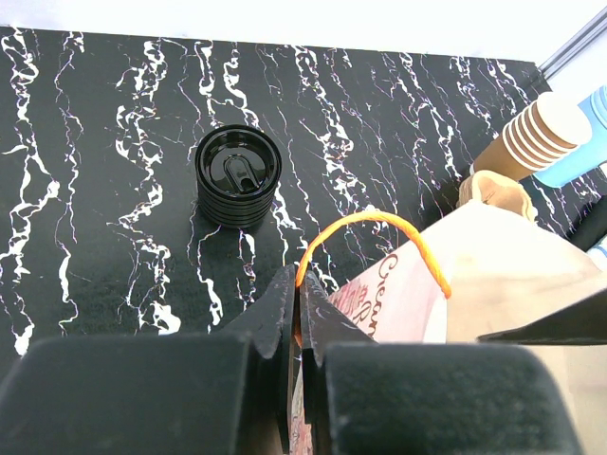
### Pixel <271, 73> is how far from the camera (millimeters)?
576 mm.

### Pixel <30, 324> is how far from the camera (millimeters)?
348 mm.

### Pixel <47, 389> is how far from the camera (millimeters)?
31 mm.

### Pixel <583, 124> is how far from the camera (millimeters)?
504 mm.

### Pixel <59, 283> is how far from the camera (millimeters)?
369 mm.

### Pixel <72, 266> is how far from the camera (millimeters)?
379 mm.

